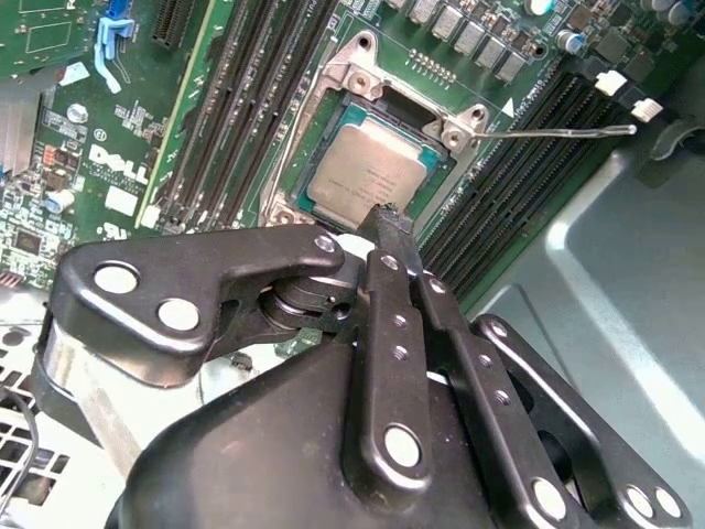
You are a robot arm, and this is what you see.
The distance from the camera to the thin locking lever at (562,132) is fourteen centimetres.
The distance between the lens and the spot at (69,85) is eighteen centimetres.
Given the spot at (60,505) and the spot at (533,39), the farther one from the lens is the spot at (60,505).
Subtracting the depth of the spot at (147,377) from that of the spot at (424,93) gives eleven centimetres.
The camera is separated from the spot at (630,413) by fourteen centimetres.
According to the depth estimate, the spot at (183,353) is seven centimetres from the camera.
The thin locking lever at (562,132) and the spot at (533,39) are five centimetres apart.
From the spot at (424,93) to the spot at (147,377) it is sixteen centimetres.
